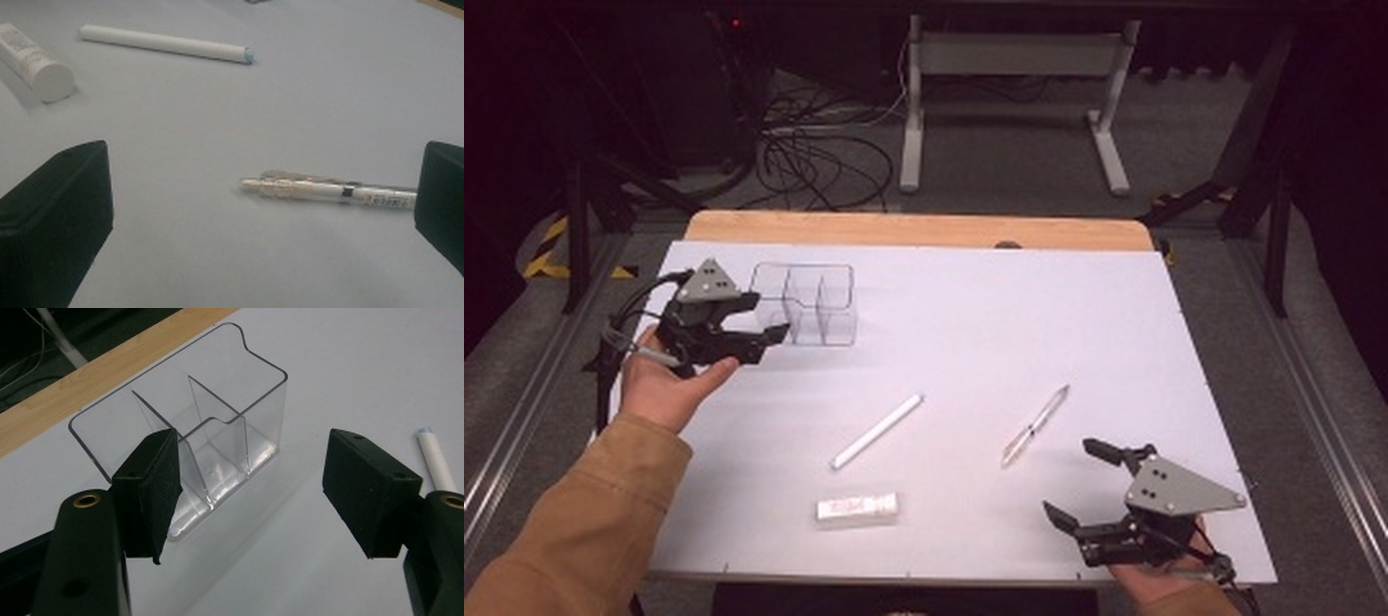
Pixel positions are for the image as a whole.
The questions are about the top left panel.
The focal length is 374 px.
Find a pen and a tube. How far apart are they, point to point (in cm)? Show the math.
Pen: at (327, 188), depth: about 19.8 cm
Tube: at (31, 62), depth: about 23.5 cm
Difference in the image plane: about 19.2 cm
Depth difference = 23.5 - 19.8 = 3.7 cm
Total distance = sqrt(difference in the image plane^2 + depth difference^2) = sqrt(19.2^2 + 3.7^2) = 19.6 cm
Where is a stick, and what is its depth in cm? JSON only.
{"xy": [166, 42], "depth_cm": 30.0}
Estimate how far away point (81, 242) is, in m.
0.08
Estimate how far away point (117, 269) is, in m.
0.16
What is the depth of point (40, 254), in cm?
6.4
